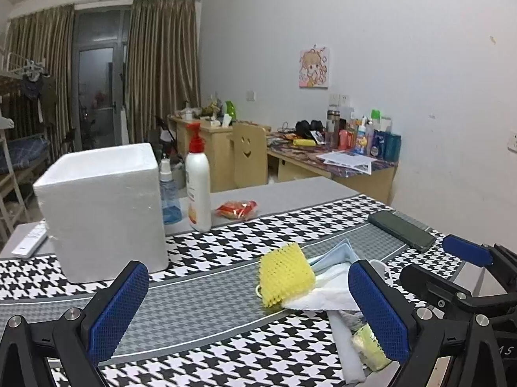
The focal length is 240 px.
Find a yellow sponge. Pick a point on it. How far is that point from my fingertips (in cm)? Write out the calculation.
Where the fingertips would meet: at (247, 255), depth ≈ 13.1 cm
Yellow sponge: at (286, 275), depth ≈ 28.3 cm
Forward = object depth - fingertip depth = 28.3 - 13.1 = 15.2 cm
Right of the fingertips ≈ 4.8 cm
Down from the fingertips ≈ 6.8 cm
Straight-line distance = √(forward² + right² + down²) = √(15.2² + 4.8² + 6.8²) = 17.3 cm
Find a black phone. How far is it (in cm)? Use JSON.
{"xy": [386, 220], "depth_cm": 47.5}
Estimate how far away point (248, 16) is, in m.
2.079
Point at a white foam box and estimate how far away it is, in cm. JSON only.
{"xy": [98, 199], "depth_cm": 25.6}
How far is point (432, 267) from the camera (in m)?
0.329
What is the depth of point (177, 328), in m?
0.241
